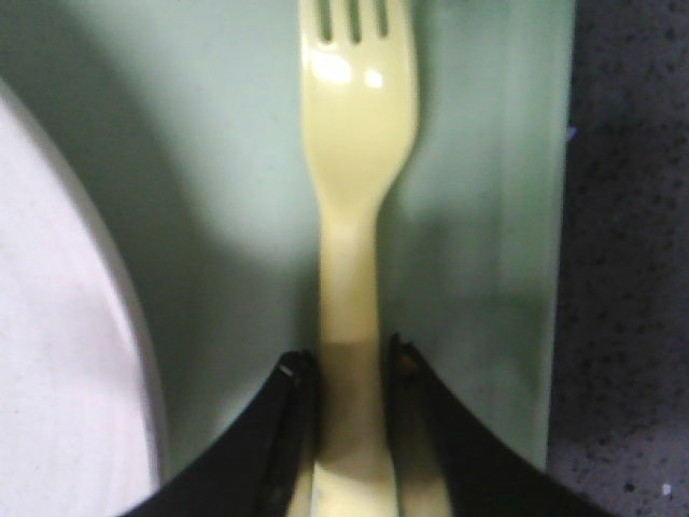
Let me know the depth of point (543, 148). Use centimeters.
Answer:
approximately 11.0 centimetres
Locate a pale yellow plastic fork with one point.
Answer:
(355, 141)
Report the depth value at point (337, 334). Use centimeters.
Answer:
approximately 10.8 centimetres
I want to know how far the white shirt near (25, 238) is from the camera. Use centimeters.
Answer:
not in view
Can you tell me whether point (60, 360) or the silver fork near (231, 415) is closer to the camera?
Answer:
not in view
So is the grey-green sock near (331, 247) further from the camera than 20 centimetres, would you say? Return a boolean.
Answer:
can't see any grey-green sock
